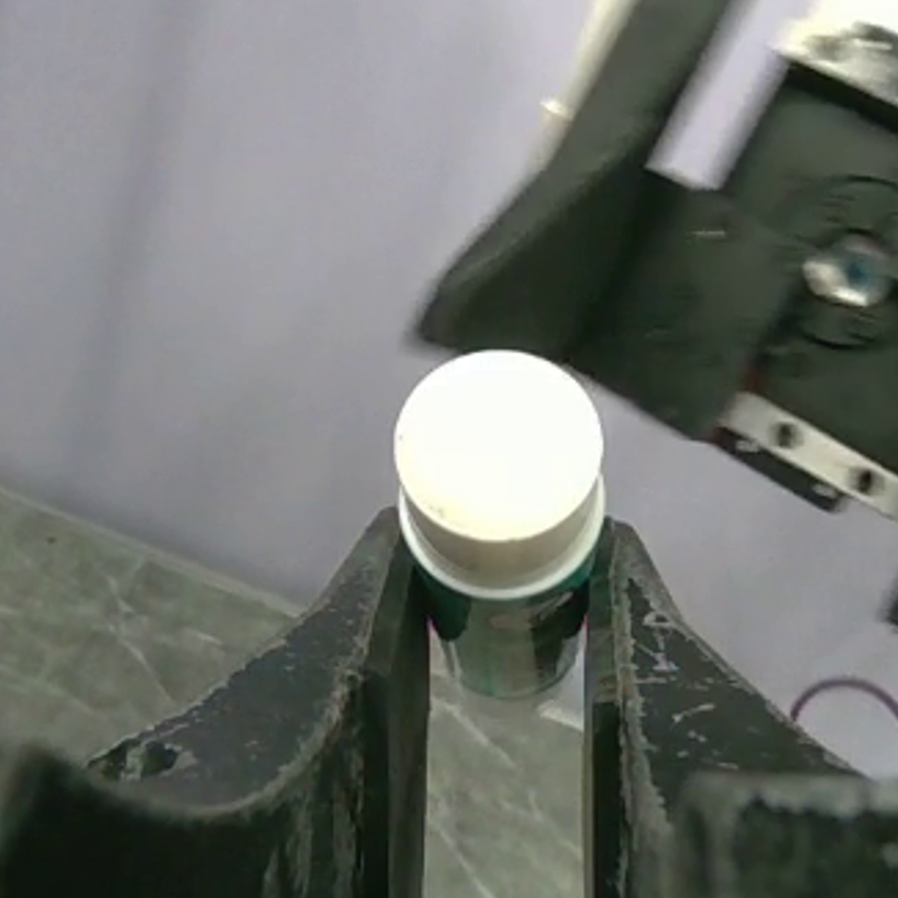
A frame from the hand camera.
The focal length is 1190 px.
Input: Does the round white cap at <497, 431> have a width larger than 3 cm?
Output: No
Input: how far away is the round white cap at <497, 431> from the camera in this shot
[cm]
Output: I'd estimate 10.7 cm.
